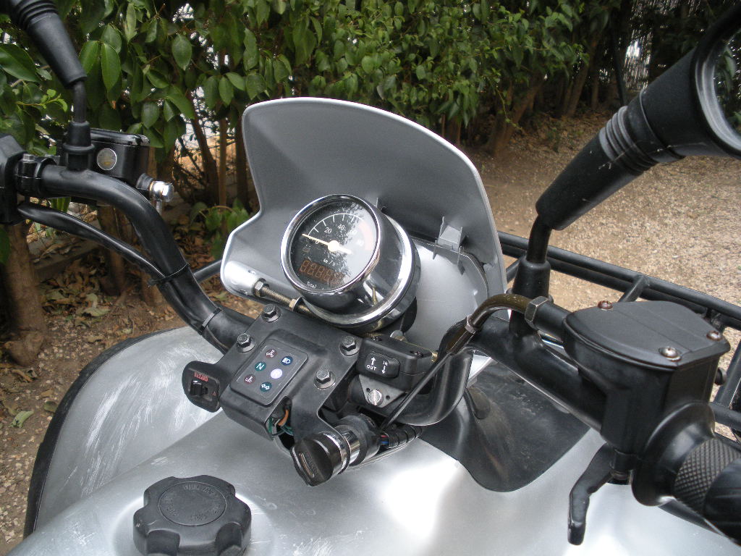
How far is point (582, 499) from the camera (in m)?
0.351
